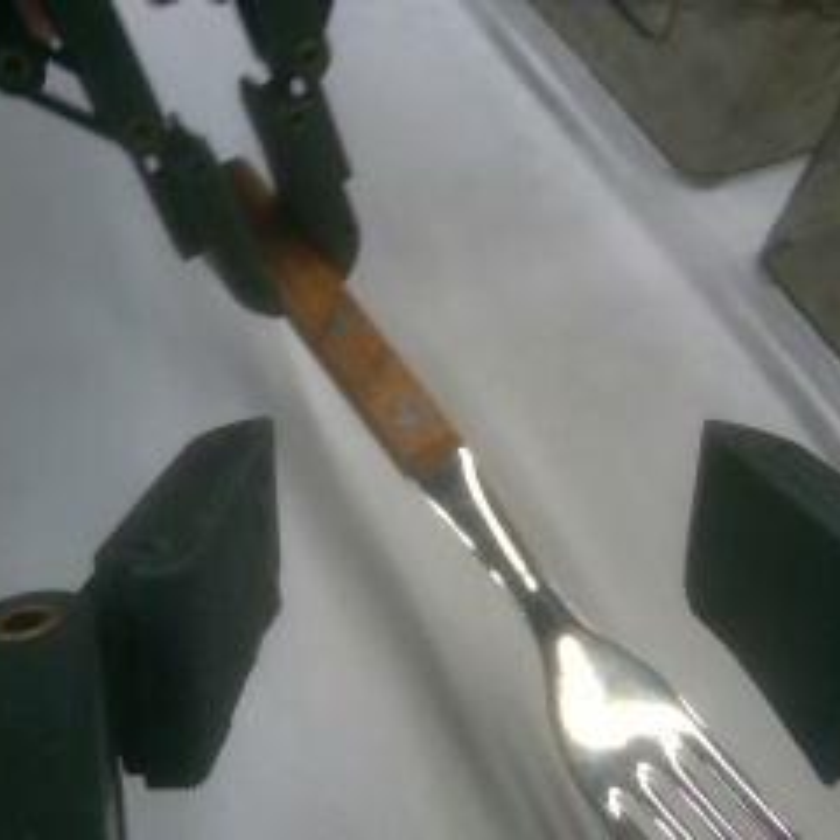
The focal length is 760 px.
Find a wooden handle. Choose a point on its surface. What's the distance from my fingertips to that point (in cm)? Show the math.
Where the fingertips would meet: at (475, 464), depth ≈ 11.2 cm
Wooden handle: at (404, 418), depth ≈ 14.7 cm
Forward = object depth - fingertip depth = 14.7 - 11.2 = 3.5 cm
Right of the fingertips ≈ -1.1 cm
Down from the fingertips ≈ -0.7 cm
Total distance = √(forward² + right² + down²) = √(3.5² + (-1.1)² + (-0.7)²) = 3.7 cm
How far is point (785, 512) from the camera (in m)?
0.080
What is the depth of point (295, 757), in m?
0.160
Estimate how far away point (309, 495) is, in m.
0.192
